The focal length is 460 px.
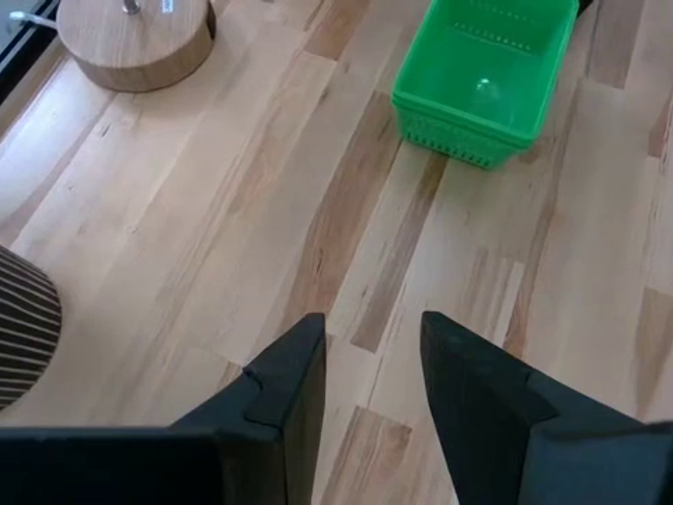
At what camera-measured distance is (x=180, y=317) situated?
36.0 centimetres

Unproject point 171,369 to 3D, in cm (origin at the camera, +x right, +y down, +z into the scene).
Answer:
(-12.6, 9.0, 34.6)

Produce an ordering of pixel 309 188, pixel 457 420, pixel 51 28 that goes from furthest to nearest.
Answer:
pixel 51 28 → pixel 309 188 → pixel 457 420

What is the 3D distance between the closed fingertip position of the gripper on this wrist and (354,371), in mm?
246

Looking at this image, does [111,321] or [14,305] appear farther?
[111,321]

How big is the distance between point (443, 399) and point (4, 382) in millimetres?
340

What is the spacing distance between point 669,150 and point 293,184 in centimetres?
34.6

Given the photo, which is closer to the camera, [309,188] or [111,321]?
[111,321]

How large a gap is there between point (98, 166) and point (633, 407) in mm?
483

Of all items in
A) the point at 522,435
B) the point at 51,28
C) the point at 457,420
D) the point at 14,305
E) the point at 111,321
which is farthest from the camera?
the point at 51,28

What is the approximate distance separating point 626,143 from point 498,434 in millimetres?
445

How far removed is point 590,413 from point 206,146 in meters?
0.40

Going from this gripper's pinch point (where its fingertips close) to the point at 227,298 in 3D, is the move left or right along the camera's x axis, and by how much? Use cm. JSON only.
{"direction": "left", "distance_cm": 9.8}

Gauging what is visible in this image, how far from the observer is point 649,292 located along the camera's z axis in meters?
0.37

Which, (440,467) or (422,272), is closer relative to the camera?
(440,467)

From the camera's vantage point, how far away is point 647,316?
1.182 feet

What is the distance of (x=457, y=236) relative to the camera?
1.261 ft

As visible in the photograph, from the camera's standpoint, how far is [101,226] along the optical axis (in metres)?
0.39

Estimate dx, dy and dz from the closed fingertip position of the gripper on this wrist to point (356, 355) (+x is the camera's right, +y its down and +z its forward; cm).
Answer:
(0.5, 6.0, 24.0)

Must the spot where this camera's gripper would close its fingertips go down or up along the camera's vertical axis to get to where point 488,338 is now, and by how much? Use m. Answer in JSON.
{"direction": "down", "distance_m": 0.048}

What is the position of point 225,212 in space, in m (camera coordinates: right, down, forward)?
(-0.096, -0.034, 0.392)

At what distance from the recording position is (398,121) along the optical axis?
388mm

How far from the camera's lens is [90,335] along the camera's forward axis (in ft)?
1.16

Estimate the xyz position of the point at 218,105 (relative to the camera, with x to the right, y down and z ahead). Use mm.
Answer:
(-112, -139, 430)

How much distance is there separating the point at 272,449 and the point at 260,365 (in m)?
0.03

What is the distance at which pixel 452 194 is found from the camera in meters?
0.40

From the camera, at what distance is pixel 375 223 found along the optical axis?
0.39 meters
